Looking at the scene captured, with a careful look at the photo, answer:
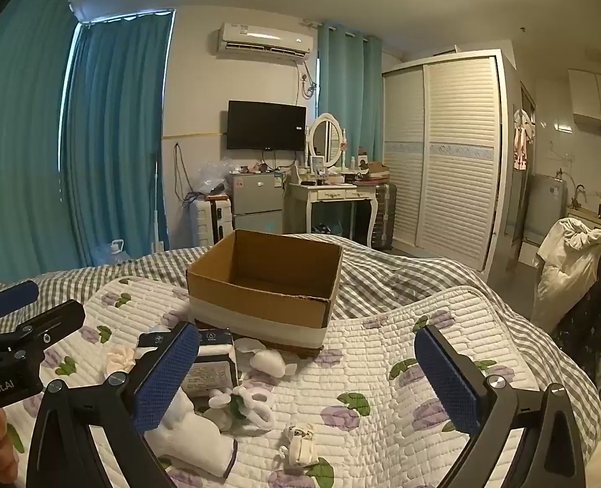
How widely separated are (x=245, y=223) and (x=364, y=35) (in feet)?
8.413

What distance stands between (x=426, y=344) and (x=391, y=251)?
2.665 meters

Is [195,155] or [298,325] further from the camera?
[195,155]

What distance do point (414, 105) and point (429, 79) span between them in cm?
33.8

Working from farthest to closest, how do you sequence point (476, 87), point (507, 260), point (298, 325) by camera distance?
point (507, 260) → point (476, 87) → point (298, 325)

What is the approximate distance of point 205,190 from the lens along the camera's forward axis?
1792mm

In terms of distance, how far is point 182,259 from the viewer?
0.593 meters

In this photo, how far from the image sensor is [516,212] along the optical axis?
1.869 meters

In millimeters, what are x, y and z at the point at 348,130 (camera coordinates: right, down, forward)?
(493, -1179, 2473)

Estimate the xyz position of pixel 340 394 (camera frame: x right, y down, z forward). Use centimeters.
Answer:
(5.2, 19.7, 29.6)

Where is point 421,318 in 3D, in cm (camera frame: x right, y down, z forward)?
(20.5, 12.6, 39.2)

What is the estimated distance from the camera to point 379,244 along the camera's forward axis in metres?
2.599

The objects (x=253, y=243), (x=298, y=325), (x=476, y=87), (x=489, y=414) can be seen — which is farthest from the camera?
(x=476, y=87)

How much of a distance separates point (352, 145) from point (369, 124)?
1.166 feet

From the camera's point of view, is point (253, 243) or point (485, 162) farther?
point (485, 162)

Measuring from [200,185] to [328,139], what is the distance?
50.83 inches

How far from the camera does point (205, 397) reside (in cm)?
25.9

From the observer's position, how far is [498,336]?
0.287m

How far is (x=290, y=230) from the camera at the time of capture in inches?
90.38

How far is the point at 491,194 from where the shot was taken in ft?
5.430

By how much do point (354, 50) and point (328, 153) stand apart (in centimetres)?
129.4

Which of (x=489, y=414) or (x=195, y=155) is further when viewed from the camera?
(x=195, y=155)

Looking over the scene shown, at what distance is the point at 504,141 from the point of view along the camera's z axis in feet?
4.782
